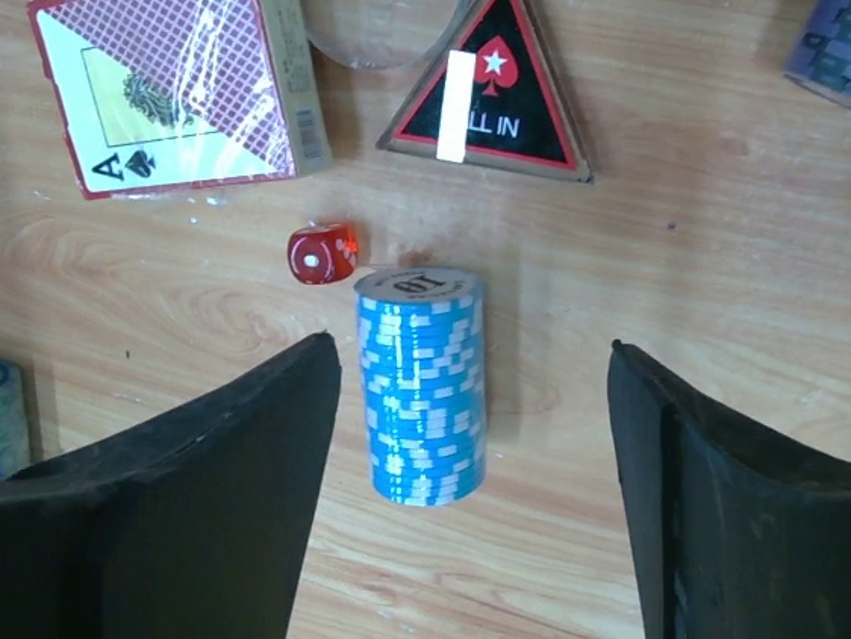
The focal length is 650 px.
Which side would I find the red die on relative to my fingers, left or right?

That's left.

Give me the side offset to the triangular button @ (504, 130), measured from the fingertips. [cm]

For the triangular button @ (504, 130): 0.8 cm right.

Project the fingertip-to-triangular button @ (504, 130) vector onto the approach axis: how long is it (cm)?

The triangular button @ (504, 130) is 7.7 cm ahead.

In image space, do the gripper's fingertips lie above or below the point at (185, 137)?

The gripper's fingertips appear below the point at (185, 137) in the 2D image.

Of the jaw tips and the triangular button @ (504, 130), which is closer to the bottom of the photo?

The jaw tips are nearer the bottom of the photo than the triangular button @ (504, 130).

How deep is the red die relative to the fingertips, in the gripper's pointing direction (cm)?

5.9 cm ahead.

